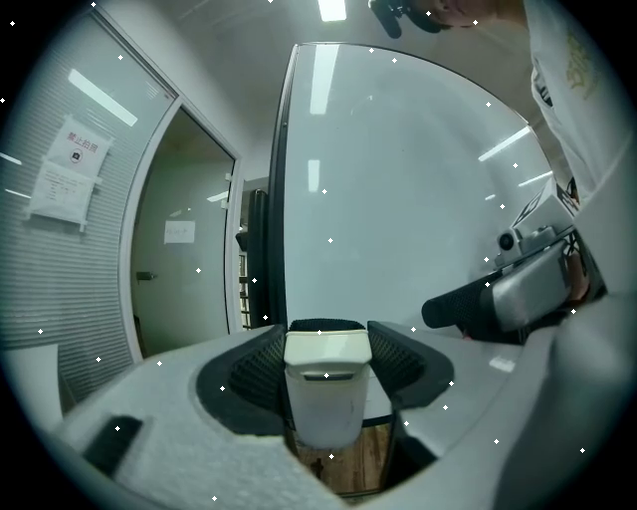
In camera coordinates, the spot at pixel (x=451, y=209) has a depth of 16.0 centimeters.
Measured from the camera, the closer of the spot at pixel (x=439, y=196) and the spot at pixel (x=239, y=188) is the spot at pixel (x=439, y=196).
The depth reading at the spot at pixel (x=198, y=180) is 105.0 centimeters.
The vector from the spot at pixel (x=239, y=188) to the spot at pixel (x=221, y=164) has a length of 31.4 centimeters.
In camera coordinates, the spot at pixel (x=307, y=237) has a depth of 16.1 centimeters.
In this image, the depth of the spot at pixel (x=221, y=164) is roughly 123.1 centimeters.
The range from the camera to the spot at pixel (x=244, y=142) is 137.2 centimeters.
